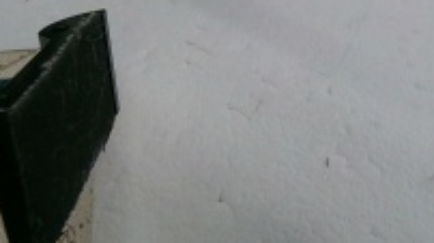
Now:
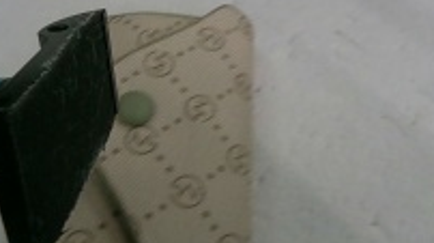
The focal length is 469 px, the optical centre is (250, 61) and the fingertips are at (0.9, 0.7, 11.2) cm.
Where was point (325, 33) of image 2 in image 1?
[177, 45]
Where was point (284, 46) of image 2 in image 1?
[140, 62]
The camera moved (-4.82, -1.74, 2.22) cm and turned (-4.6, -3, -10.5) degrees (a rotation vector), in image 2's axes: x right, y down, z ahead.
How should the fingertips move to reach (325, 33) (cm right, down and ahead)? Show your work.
In image 1: (177, 45)
Lens distortion: small
Corrected for the turn = (177, 45) rotated by (4.6, 3, 10.5) degrees = (209, -3)
Parallax in x = 209 - 325 = -116 px
Pixels from centre = 209 - 250 = -41 px
Depth = (focal length * move right - pixels from centre * move ahead) / parallax = (469 * (-4.82) - (-41) * 2.22) / (-116) = (-2260.58 - (-91.02)) / (-116) = -2169.56 / (-116) = 18.7 cm
Right of the camera = (x - centre x) * depth / focal length = (325 - 250) * 18.7 / 469 = 3.0 cm
Down from the camera = (y - centre y) * depth / focal length = (33 - 61) * 18.7 / 469 = -1.1 cm
Offset = (right, down, depth) - fingertips = (3.0, -1.1, 18.7) - (0.9, 0.7, 11.2) = (2.1, -1.8, 7.5) cm
Is that point where the fingertips would close? no
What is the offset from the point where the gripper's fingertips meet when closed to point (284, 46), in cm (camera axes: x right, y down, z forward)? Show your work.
In image 1: (140, 62)
Lens distortion: small
Corrected for the turn = (140, 62) rotated by (4.6, 3, 10.5) degrees = (170, 7)
Parallax in x = 170 - 284 = -114 px
Pixels from centre = 170 - 250 = -80 px
Depth = (focal length * move right - pixels from centre * move ahead) / parallax = (469 * (-4.82) - (-80) * 2.22) / (-114) = (-2260.58 - (-177.6)) / (-114) = -2082.98 / (-114) = 18.3 cm
Right of the camera = (x - centre x) * depth / focal length = (284 - 250) * 18.3 / 469 = 1.3 cm
Down from the camera = (y - centre y) * depth / focal length = (46 - 61) * 18.3 / 469 = -0.6 cm
Offset = (right, down, depth) - fingertips = (1.3, -0.6, 18.3) - (0.9, 0.7, 11.2) = (0.4, -1.3, 7.1) cm
Is that point where the fingertips would close? no
